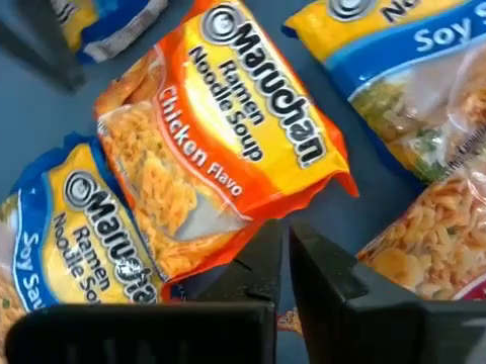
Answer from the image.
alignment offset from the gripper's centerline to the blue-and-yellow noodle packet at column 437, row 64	6.2cm right, then 5.3cm up
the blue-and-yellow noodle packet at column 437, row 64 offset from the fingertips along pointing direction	4.5cm
